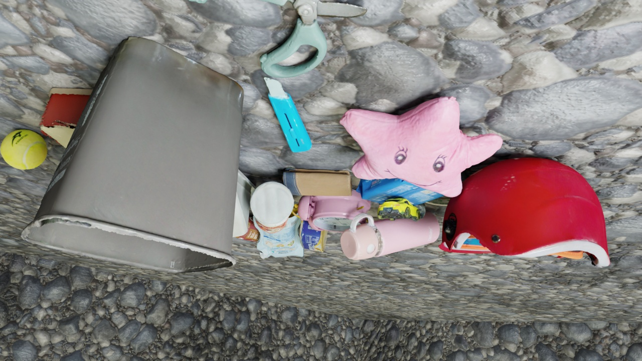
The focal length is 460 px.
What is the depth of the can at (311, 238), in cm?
102.0
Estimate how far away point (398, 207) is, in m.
0.70
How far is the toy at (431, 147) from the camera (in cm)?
56.8
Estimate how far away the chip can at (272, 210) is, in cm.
85.5
